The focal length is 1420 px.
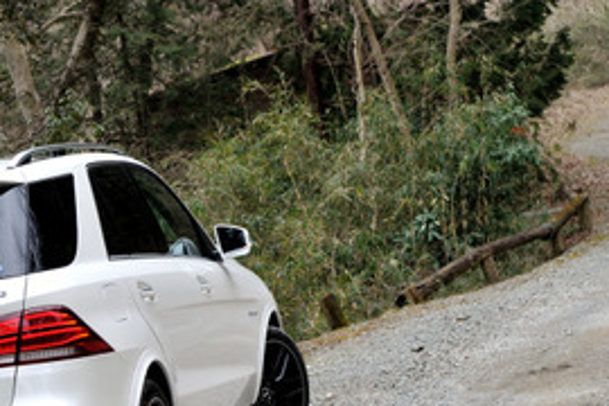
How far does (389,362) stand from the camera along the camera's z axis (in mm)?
12103

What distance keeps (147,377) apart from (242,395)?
1555 millimetres

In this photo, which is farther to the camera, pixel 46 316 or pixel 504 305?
pixel 504 305

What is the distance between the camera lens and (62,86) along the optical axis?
23.3 metres

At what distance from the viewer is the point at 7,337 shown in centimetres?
529

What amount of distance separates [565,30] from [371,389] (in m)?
19.2

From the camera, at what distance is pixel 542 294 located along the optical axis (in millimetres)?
16079

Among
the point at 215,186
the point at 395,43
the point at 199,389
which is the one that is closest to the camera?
the point at 199,389

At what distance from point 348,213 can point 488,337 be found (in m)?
7.08

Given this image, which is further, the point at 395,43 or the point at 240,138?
the point at 395,43

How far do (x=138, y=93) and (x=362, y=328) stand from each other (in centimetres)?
1540

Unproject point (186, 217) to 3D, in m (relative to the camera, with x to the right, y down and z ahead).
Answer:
(-0.64, 0.08, 7.62)

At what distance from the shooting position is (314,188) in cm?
2040

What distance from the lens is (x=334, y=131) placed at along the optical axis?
82.4 ft

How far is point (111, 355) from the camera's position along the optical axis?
5.61 metres

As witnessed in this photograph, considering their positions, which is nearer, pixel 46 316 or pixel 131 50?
pixel 46 316

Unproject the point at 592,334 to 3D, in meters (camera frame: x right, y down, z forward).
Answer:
(2.41, 1.11, 12.29)

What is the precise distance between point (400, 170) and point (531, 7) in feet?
31.3

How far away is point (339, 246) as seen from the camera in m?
19.2

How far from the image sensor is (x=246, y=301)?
7.76 m

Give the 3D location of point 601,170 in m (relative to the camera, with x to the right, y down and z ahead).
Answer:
(6.58, -0.73, 32.60)

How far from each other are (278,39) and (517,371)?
19146 millimetres

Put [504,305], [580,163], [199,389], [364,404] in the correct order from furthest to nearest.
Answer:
1. [580,163]
2. [504,305]
3. [364,404]
4. [199,389]
